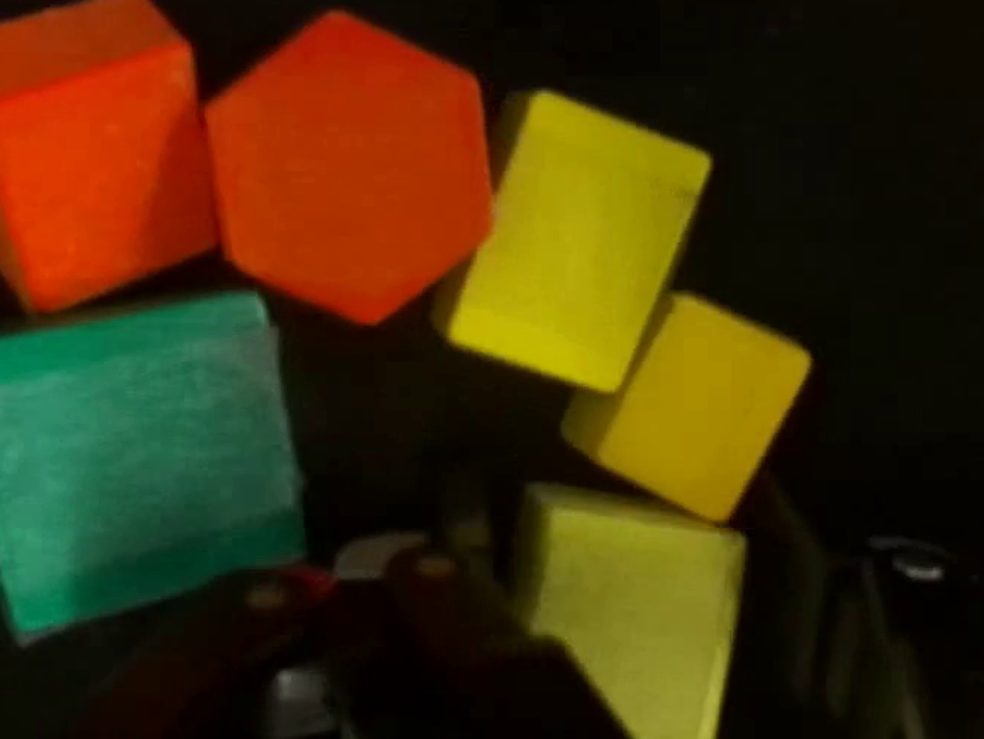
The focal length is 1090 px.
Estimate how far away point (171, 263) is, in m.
0.15
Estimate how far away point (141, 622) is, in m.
0.16
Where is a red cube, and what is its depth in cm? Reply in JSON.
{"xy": [88, 168], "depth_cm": 12.7}
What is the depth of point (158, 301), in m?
0.14
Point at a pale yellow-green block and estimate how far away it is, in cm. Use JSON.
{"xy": [636, 629], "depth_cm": 15.7}
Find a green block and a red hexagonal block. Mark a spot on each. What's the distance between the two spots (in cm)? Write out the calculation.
Green block: at (133, 466), depth ≈ 13.9 cm
Red hexagonal block: at (355, 168), depth ≈ 13.2 cm
Offset in the image plane ≈ 4.6 cm
Depth offset = 13.9 - 13.2 = 0.7 cm
Distance = √(offset in the image plane² + depth offset²) = √(4.6² + 0.7²) = 4.7 cm
